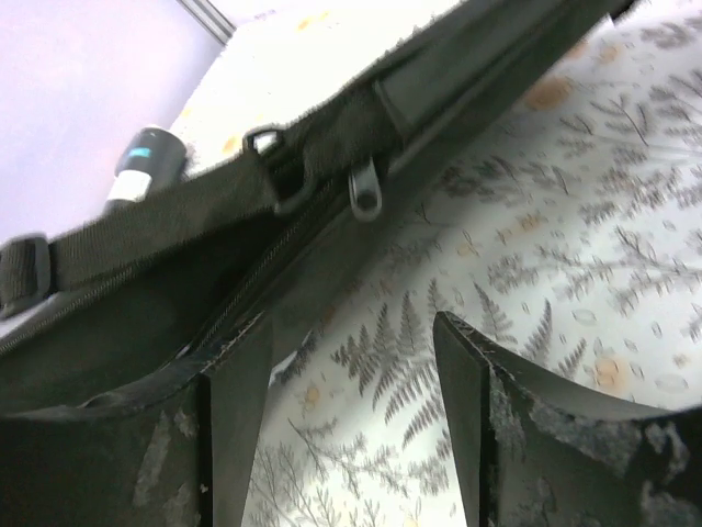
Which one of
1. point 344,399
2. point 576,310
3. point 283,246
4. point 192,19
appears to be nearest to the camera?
point 283,246

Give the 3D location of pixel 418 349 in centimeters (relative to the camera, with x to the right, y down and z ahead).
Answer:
(3.8, 4.9, 26.0)

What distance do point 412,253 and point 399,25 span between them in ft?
0.924

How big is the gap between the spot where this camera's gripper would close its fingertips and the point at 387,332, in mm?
133

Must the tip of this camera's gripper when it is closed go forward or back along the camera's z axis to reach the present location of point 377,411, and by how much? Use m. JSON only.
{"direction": "forward", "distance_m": 0.108}

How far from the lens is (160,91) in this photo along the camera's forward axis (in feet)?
2.463

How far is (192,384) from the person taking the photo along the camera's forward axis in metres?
0.084

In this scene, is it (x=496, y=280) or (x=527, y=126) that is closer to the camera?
(x=496, y=280)

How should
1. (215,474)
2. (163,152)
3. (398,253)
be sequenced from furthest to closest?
(163,152) > (398,253) > (215,474)

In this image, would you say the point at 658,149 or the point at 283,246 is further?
the point at 658,149

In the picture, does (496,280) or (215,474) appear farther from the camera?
(496,280)

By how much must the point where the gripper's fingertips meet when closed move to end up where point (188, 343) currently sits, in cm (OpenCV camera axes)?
(-7.3, 1.4, 4.2)

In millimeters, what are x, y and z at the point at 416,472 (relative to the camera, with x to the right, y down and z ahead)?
(32, 109, 227)

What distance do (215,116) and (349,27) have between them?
0.243m

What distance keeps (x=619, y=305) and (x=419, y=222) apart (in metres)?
0.138

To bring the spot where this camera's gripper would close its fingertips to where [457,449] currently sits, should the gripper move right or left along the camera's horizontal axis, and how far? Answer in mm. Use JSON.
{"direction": "right", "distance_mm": 30}

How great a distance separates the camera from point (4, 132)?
629 mm

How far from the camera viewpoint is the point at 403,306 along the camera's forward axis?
280 millimetres

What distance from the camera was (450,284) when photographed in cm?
26.7

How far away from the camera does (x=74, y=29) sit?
25.71 inches

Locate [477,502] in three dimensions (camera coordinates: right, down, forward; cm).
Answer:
(2.8, 5.4, 9.9)

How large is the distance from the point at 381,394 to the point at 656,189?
0.615 feet

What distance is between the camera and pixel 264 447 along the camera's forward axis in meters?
0.296

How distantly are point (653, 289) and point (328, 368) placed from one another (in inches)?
7.61

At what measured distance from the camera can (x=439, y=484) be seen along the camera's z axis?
0.218m

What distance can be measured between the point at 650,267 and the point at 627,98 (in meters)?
0.113

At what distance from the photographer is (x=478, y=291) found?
0.253 metres
